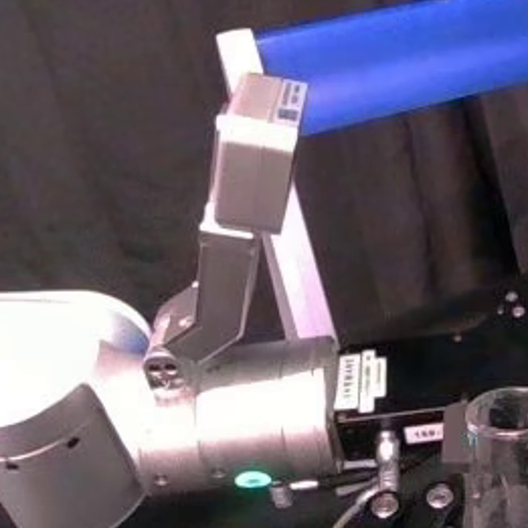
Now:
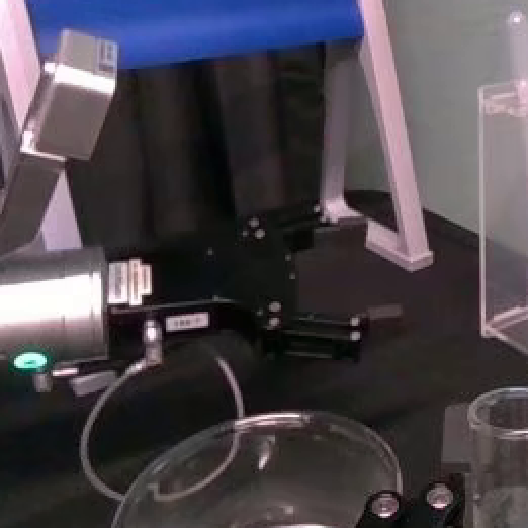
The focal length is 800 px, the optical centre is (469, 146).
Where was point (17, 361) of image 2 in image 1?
[238, 479]
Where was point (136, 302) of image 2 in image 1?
[368, 407]
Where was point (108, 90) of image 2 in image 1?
[287, 143]
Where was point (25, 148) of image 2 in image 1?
[207, 226]
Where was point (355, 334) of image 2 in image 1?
out of view
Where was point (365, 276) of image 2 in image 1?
out of view
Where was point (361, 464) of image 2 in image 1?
out of view
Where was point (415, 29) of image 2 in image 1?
out of view
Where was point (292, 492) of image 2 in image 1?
out of view
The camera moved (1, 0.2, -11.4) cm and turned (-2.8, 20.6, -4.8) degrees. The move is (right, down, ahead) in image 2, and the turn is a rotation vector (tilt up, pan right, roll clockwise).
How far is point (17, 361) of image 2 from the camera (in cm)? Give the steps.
Same point in image 1: (238, 479)
Lens distortion: too large to triangulate
Depth ≈ 38.2 cm
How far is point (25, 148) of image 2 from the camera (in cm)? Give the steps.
Same point in image 1: (207, 226)
Lens distortion: small
Without the rotation = (207, 226) rotated by (2.8, -20.6, 4.8) degrees = (-177, 159)
Disparity in x = -177 - 25 = -202 px
Pixels from centre = -177 - 469 = -646 px
Depth = (focal length × move right - pixels from centre × move ahead) / disparity = (800 × 1 - (-646) × (-11.4)) / (-202) = (800 - 7364.4) / (-202) = -6564.4 / (-202) = 32.5 cm
